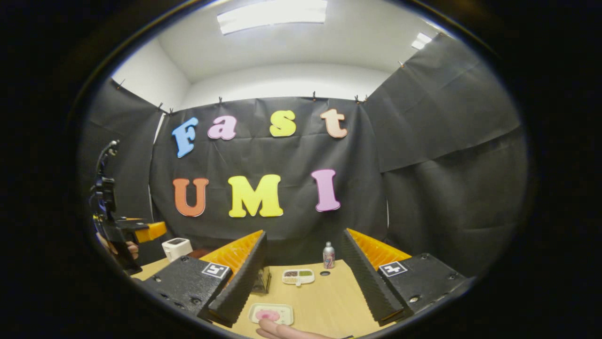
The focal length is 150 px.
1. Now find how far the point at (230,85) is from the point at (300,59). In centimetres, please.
107.2
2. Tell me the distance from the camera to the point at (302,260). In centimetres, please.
82.1
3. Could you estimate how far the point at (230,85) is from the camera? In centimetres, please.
144.3
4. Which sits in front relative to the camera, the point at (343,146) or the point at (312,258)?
point at (312,258)
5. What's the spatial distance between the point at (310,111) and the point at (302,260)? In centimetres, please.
121.3
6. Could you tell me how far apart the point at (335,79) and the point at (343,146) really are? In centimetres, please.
126.6
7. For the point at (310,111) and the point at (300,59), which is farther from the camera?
point at (300,59)
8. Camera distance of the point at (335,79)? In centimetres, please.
154.9
